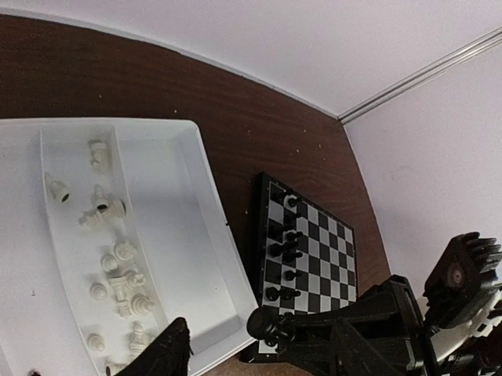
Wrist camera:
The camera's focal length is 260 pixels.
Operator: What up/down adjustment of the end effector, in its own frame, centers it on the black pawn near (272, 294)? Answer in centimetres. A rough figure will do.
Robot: The TCP, moving up or down in the end effector's frame to center on the black pawn near (272, 294), needs to go 17 centimetres down.
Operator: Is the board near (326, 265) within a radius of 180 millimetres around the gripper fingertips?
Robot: no
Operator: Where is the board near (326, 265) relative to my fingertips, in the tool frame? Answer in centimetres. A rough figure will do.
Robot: The fingertips will meet the board near (326, 265) after a gripper-frame move of 12 centimetres right, 21 centimetres down and 29 centimetres forward.
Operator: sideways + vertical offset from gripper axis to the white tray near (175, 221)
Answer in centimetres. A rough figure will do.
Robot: To center the white tray near (175, 221) on the tool axis, the gripper moves 10 centimetres left and 6 centimetres down.
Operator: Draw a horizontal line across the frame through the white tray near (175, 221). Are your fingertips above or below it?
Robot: The fingertips appear below the white tray near (175, 221) in the frame.
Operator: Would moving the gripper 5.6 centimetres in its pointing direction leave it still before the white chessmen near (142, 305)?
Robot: yes
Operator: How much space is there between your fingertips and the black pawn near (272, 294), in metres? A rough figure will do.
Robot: About 0.25 metres straight-line.
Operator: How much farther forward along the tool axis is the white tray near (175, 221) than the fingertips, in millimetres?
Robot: Roughly 191 millimetres.
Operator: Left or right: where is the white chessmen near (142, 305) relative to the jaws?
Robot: Confirmed: left.
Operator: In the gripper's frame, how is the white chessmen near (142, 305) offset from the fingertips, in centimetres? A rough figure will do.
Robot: It's 11 centimetres left, 9 centimetres down and 9 centimetres forward.
